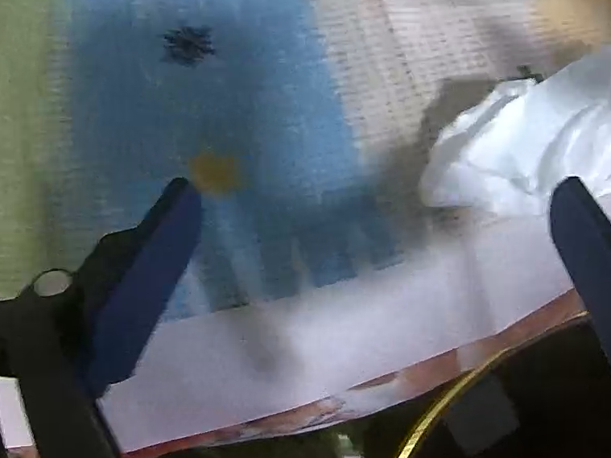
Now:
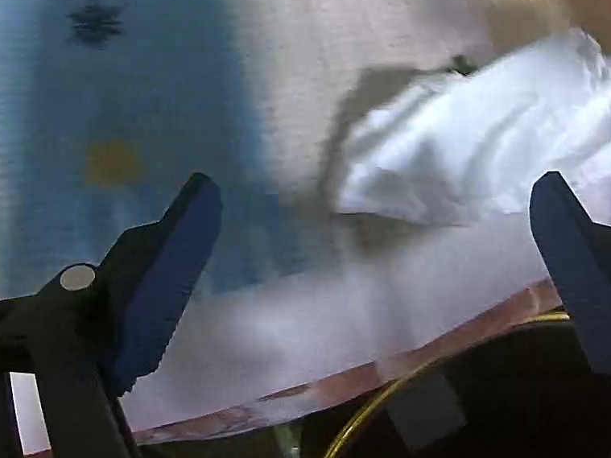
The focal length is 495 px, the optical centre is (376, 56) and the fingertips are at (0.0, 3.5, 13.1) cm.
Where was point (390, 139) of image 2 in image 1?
[475, 140]
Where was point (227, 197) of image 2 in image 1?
[324, 199]
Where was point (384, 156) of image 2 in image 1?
[470, 155]
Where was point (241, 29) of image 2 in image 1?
[329, 47]
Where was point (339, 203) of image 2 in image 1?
[431, 198]
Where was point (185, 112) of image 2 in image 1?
[282, 123]
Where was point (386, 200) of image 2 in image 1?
[473, 194]
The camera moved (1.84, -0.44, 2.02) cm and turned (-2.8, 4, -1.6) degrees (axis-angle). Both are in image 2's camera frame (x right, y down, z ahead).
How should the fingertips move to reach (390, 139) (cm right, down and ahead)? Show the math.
Same point in image 1: (475, 140)
Lens distortion: small
Without the rotation = (475, 140) rotated by (2.8, -4, 1.6) degrees = (437, 117)
Parallax in x = 437 - 390 = 47 px
Pixels from centre = 437 - 376 = 61 px
Depth = (focal length * move right - pixels from centre * move ahead) / parallax = (495 * 1.84 - 61 * 2.02) / 47 = (910.8 - 123.22) / 47 = 787.58 / 47 = 16.8 cm
Right of the camera = (x - centre x) * depth / focal length = (390 - 376) * 16.8 / 495 = 0.5 cm
Down from the camera = (y - centre y) * depth / focal length = (139 - 56) * 16.8 / 495 = 2.8 cm
From the fingertips = (right, down, depth) - fingertips = (0.5, 2.8, 16.8) - (0.0, 3.5, 13.1) = (0.5, -0.7, 3.7) cm
Between the fingers? no
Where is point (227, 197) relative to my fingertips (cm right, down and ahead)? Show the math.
Same point in image 1: (324, 199)
Lens distortion: too large to triangulate
Depth: about 16.3 cm
Right of the camera: about -5.2 cm
Down from the camera: about 4.9 cm
From the fingertips = (right, down, depth) - fingertips = (-5.2, 4.9, 16.3) - (0.0, 3.5, 13.1) = (-5.2, 1.4, 3.2) cm
Between the fingers? no
